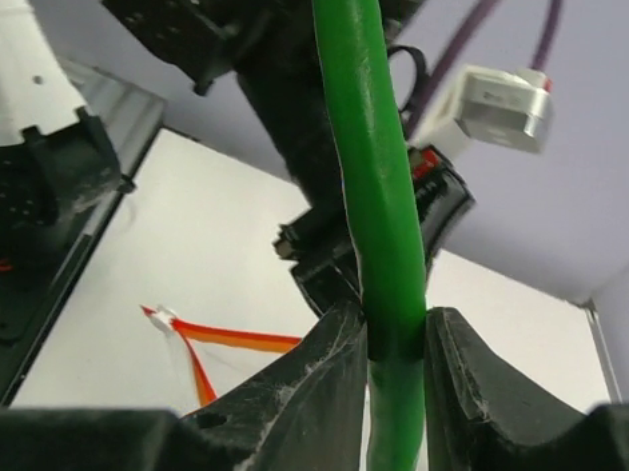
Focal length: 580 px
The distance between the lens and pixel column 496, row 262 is 902 millimetres.
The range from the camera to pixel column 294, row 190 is 781 millimetres.
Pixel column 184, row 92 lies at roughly 770 millimetres from the camera.
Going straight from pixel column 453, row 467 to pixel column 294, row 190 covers 708 millimetres.
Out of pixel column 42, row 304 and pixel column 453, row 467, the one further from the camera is pixel column 42, row 304.
